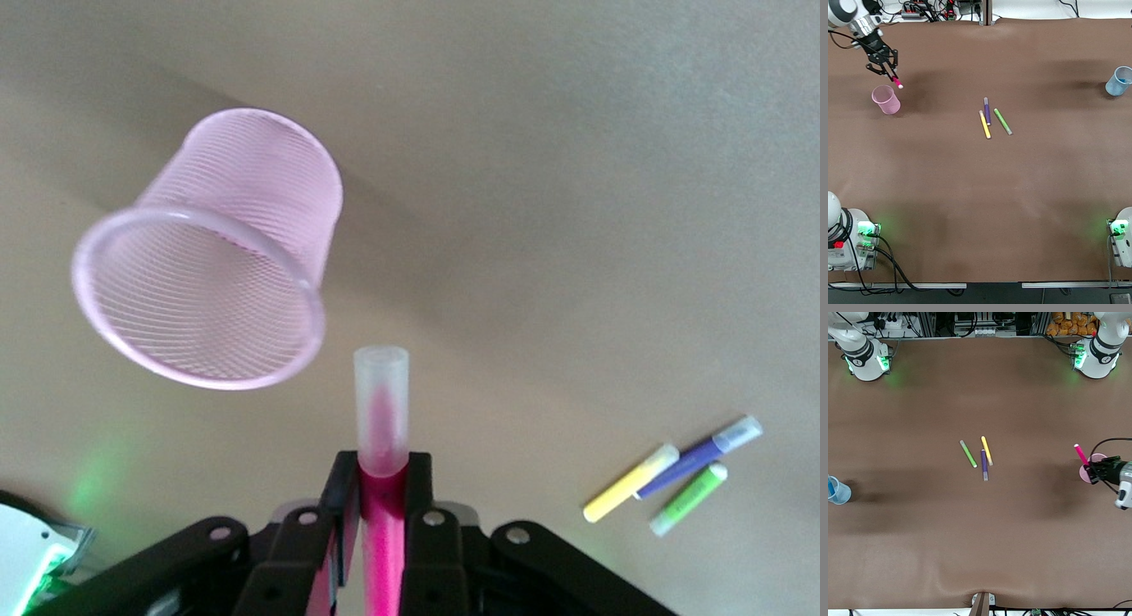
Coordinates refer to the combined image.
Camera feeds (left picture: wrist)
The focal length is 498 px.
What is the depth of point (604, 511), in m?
0.488
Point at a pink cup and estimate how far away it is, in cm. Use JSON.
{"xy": [205, 276], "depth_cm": 25.4}
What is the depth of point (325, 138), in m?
0.240
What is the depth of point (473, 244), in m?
0.283
